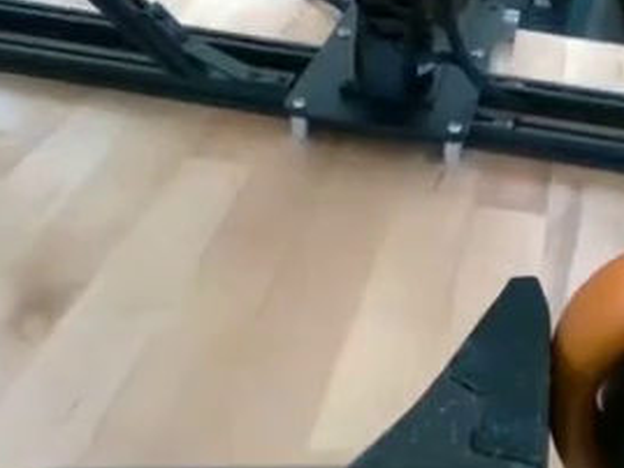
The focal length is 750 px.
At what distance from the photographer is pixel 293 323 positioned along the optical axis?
0.401 metres

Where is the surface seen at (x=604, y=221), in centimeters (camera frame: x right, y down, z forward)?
(18.1, -0.7, 44.8)

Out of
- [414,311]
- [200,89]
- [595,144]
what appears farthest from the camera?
[200,89]

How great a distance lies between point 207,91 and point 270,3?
6.51 inches

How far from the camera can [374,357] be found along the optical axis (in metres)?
0.381

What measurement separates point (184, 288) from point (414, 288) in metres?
0.121

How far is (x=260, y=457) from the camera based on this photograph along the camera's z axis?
0.345 metres

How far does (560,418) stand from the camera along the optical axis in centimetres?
8.7

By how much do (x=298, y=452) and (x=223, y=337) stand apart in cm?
7.8

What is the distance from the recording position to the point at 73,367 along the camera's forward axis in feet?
1.276

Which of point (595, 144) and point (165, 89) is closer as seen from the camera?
point (595, 144)

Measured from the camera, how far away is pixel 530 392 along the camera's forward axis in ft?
0.229

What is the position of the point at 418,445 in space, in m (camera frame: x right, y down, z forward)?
(0.009, 0.017, 0.062)

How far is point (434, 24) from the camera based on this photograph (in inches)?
18.55

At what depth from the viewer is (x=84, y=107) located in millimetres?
561

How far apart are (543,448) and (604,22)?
2.581 meters

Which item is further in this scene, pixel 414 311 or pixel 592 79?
pixel 592 79

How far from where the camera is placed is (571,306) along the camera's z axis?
88mm

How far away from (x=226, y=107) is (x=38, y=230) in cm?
15.4

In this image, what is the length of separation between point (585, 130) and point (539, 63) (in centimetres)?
11.2

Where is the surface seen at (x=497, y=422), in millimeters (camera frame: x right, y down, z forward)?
(16, 16, 65)

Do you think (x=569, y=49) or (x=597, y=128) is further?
(x=569, y=49)

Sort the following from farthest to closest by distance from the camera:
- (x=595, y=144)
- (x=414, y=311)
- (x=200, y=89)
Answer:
(x=200, y=89) > (x=595, y=144) > (x=414, y=311)
